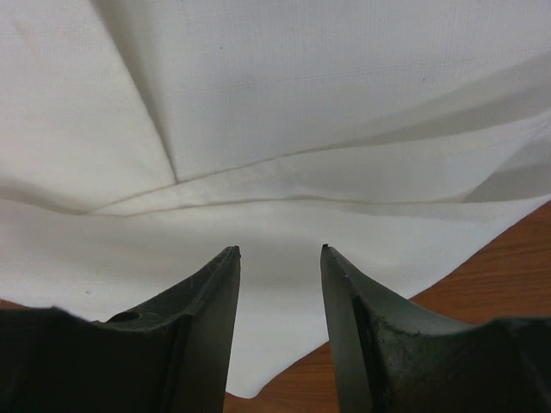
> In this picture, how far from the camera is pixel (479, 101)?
15.0 centimetres
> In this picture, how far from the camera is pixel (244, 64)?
14.6 centimetres
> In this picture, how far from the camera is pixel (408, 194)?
17.8 centimetres
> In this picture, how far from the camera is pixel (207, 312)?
8.9 centimetres
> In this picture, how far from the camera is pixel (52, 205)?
19.6 centimetres
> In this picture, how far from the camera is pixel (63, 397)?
3.7 centimetres
